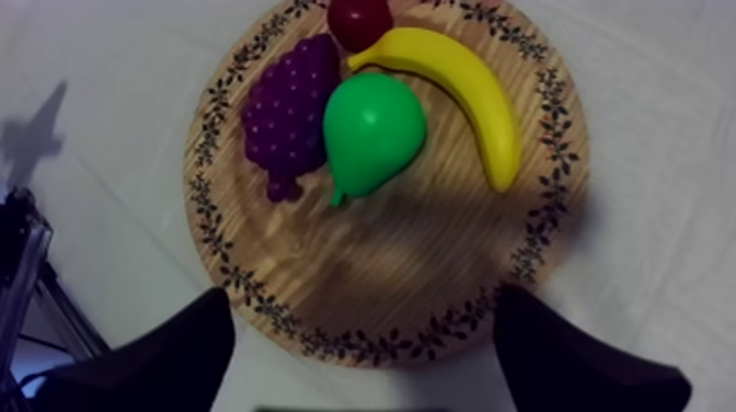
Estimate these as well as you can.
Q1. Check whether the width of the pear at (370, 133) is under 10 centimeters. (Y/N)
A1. Y

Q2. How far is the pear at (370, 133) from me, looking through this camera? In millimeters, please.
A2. about 250 millimeters

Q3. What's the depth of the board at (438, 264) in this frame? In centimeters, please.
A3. about 27 centimeters

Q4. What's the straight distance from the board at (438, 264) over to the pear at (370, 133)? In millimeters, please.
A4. about 94 millimeters

